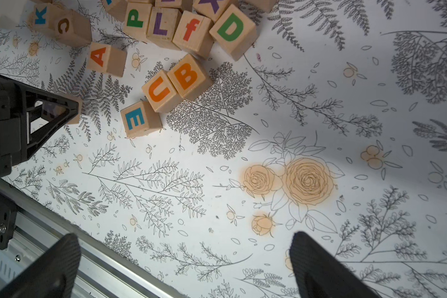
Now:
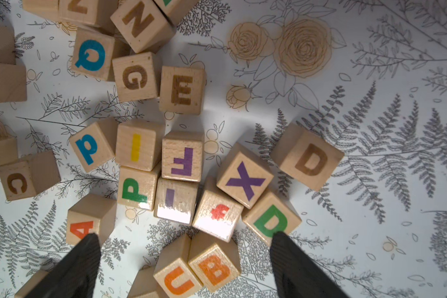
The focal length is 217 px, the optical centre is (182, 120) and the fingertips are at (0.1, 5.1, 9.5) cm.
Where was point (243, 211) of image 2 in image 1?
[210, 24]
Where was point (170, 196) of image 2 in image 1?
[158, 18]
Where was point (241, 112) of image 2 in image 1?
out of view
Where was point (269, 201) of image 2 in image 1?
[230, 10]
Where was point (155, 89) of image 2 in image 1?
out of view
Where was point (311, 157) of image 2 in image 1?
out of view
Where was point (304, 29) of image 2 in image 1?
out of view
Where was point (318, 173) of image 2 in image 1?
out of view
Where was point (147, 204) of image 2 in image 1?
[143, 28]
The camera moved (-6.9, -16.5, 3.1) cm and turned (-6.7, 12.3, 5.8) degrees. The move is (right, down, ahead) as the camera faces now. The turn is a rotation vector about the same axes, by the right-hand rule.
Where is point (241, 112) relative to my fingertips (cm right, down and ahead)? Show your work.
Same point in image 1: out of view, so can't triangulate
Depth ~ 17.3 cm
Right of the camera = (x - centre x) * depth / focal length = (241 - 182) * 17.3 / 217 = 4.7 cm
Down from the camera = (y - centre y) * depth / focal length = (112 - 120) * 17.3 / 217 = -0.6 cm
Offset = (right, down, depth) - fingertips = (4.7, -0.6, 17.3) - (0.1, 5.1, 9.5) = (4.6, -5.7, 7.8) cm
Is that point where the fingertips would close? no
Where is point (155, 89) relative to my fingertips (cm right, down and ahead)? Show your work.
Same point in image 1: out of view, so can't triangulate
Depth ~ 15.2 cm
Right of the camera = (x - centre x) * depth / focal length = (155 - 182) * 15.2 / 217 = -1.9 cm
Down from the camera = (y - centre y) * depth / focal length = (89 - 120) * 15.2 / 217 = -2.2 cm
Offset = (right, down, depth) - fingertips = (-1.9, -2.2, 15.2) - (0.1, 5.1, 9.5) = (-2.0, -7.3, 5.7) cm
Is that point where the fingertips would close? no
